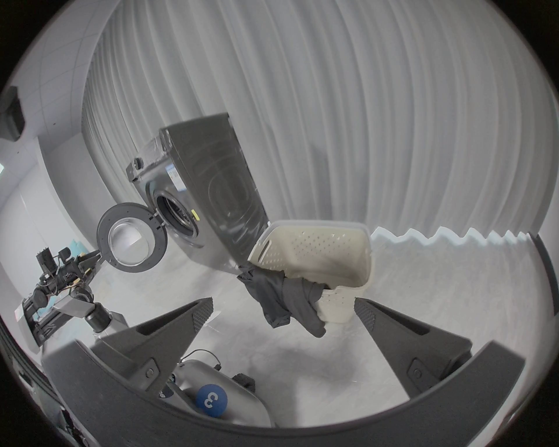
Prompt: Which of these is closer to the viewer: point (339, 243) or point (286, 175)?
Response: point (339, 243)

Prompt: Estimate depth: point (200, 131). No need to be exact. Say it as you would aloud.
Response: five hundred twenty-four millimetres

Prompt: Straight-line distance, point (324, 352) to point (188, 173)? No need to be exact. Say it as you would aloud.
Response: eight hundred sixty-nine millimetres

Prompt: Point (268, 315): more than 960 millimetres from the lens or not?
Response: no

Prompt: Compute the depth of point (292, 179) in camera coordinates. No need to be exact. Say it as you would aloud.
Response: seven hundred ninety-nine millimetres

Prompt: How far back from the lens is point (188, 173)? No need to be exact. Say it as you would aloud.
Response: five hundred one millimetres

